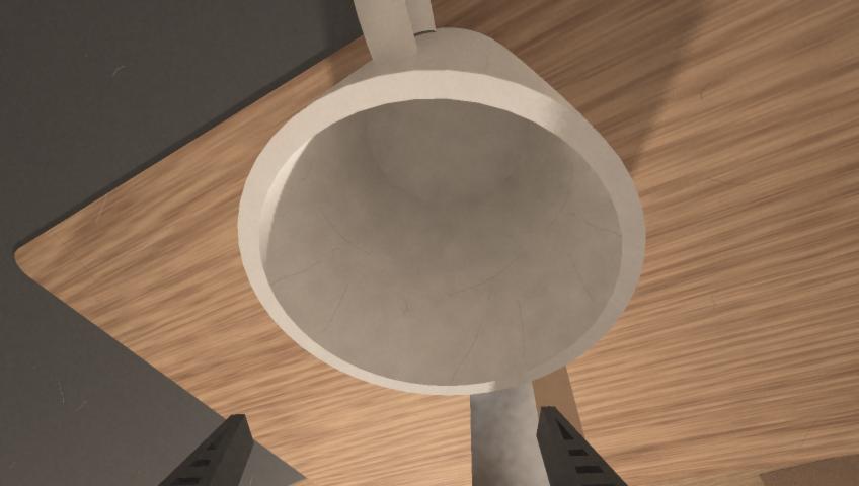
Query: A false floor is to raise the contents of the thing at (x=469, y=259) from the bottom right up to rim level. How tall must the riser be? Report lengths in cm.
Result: 10.1
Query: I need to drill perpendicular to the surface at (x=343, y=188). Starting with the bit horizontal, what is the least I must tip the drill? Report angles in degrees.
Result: 3
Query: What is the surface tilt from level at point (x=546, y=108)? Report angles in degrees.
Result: 0
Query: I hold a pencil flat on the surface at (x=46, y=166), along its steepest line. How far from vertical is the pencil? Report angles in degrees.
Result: 90
